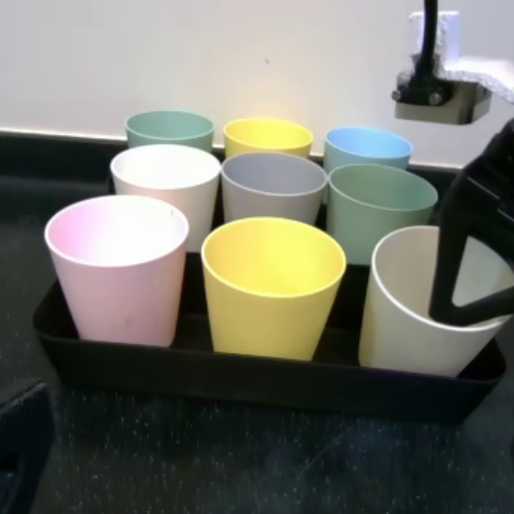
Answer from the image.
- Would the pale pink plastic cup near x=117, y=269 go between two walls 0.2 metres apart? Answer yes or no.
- Yes.
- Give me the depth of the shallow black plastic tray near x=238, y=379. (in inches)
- 10.7 inches.
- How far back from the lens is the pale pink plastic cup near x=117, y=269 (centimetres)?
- 24.1 centimetres.
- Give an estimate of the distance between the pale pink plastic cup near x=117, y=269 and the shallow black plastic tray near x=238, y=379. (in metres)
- 0.090 metres.
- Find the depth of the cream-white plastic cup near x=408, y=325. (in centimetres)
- 25.3 centimetres.
